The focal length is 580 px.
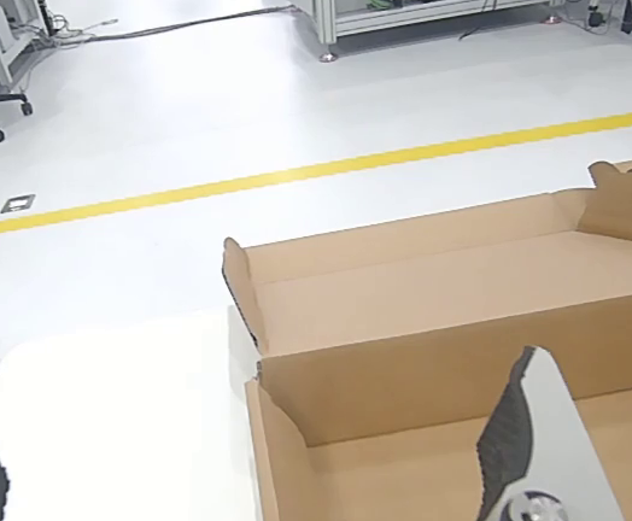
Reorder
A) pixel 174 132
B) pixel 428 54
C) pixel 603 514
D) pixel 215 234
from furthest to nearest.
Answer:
pixel 428 54, pixel 174 132, pixel 215 234, pixel 603 514

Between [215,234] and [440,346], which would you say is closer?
[440,346]

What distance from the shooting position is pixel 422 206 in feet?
6.31

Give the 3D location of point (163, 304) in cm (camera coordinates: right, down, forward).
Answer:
(-43.9, 12.5, 163.0)

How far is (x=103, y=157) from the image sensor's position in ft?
8.10

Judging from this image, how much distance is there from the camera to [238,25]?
146.30 inches

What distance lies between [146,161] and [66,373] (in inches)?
82.73

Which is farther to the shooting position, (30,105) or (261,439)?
(30,105)

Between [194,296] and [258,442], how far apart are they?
4.647 ft

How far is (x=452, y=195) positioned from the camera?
196.5cm

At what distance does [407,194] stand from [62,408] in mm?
1689

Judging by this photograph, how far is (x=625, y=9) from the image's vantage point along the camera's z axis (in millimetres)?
3062

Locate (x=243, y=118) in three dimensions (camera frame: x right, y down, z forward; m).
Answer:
(-0.328, -0.632, 2.631)

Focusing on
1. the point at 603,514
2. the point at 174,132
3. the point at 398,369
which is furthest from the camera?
the point at 174,132

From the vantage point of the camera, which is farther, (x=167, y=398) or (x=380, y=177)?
(x=380, y=177)

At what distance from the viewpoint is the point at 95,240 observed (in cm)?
192.7

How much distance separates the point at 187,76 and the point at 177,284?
180.4cm

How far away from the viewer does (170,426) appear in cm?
39.4

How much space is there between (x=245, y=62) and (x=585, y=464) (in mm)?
3319

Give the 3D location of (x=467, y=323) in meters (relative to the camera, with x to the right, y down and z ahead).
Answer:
(0.088, 0.038, 0.353)

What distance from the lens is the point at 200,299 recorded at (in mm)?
1641

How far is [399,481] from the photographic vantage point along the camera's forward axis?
33.5cm

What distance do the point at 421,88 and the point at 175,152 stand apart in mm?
1102
